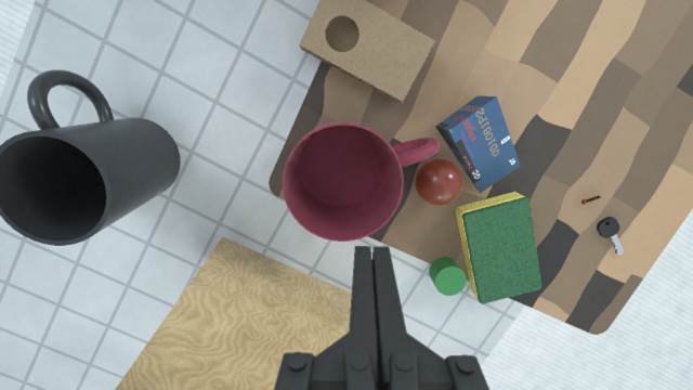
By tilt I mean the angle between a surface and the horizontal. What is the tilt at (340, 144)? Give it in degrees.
0 degrees
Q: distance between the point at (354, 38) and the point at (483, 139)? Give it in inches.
5 in
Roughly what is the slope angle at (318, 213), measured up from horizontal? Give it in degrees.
84 degrees
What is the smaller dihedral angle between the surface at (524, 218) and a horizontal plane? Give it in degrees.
0 degrees
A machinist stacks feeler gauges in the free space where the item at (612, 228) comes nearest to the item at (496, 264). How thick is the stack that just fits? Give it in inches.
3 in
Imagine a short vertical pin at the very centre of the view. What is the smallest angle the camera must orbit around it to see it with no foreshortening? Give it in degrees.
75 degrees
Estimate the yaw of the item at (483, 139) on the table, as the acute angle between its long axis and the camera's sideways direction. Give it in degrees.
54 degrees
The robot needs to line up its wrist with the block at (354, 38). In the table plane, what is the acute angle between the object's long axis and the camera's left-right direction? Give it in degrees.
28 degrees
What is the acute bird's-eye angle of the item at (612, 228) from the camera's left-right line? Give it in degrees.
58 degrees
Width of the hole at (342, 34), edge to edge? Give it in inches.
1 in
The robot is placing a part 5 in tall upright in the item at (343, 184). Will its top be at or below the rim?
No
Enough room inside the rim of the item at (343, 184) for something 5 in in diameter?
No
